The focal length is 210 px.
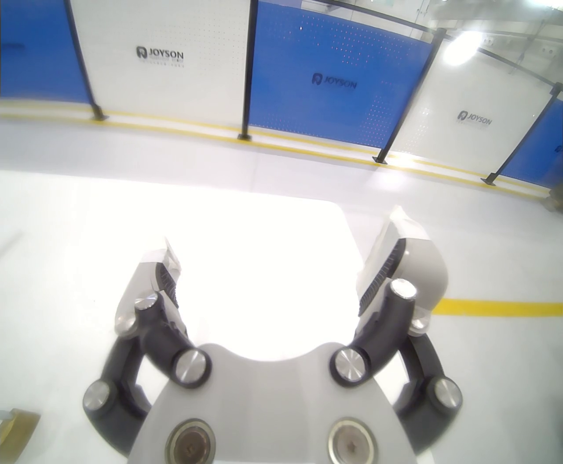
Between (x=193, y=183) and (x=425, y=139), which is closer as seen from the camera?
(x=193, y=183)

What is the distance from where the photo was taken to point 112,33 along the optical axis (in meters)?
1.471

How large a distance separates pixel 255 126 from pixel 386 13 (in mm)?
1320

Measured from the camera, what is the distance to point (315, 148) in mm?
2040

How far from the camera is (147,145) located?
1.704m

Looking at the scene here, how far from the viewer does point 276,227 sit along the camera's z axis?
39.5 cm

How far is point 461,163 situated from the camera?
7.134 feet

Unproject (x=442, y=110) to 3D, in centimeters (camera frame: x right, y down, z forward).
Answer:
(147.7, -104.6, 183.8)

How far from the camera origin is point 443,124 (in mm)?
1915

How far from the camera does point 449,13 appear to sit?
4.577 ft

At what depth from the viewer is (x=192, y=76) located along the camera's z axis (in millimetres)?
1704

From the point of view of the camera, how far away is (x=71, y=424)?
16.8 cm

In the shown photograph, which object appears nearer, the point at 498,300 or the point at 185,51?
the point at 498,300

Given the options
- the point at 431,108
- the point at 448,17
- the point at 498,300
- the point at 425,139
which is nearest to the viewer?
the point at 498,300

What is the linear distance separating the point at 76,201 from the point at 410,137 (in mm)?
2474

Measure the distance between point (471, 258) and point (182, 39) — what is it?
8.718 feet

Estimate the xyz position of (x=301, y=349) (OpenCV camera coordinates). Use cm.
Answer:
(2.6, 15.0, 25.3)

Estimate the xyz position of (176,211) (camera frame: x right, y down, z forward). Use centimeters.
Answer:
(-19.2, -2.5, 38.6)

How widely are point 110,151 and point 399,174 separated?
2541 millimetres

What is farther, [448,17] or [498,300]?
[448,17]

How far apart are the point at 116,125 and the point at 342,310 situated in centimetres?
245.9

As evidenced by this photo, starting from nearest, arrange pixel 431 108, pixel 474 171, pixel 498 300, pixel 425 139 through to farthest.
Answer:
1. pixel 498 300
2. pixel 431 108
3. pixel 425 139
4. pixel 474 171

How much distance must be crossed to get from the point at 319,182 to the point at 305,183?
124mm
